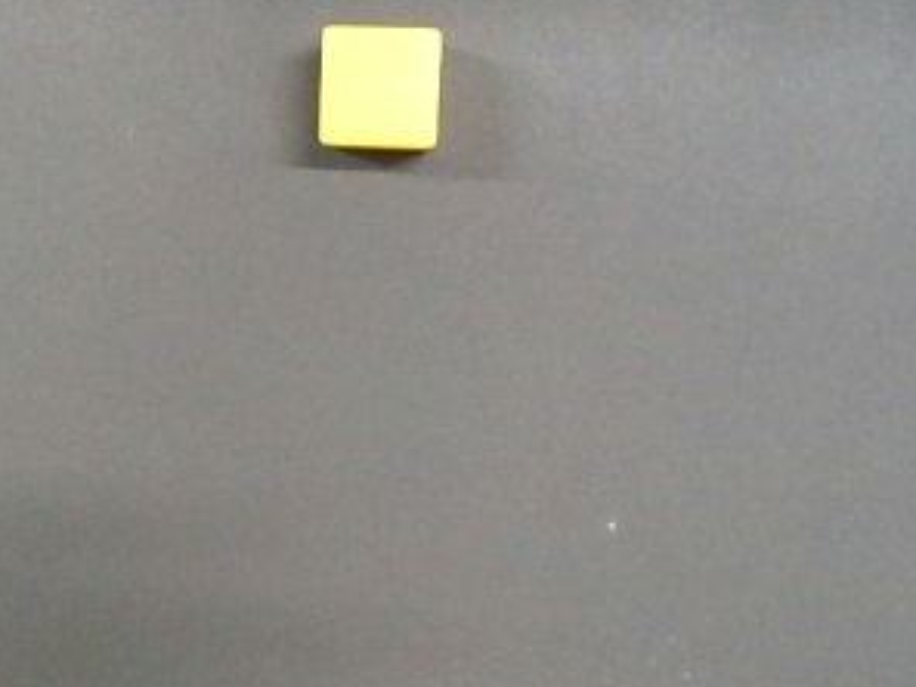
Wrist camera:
| the small bright yellow cube width | 51 millimeters |
| viewer distance to the small bright yellow cube | 506 millimeters |
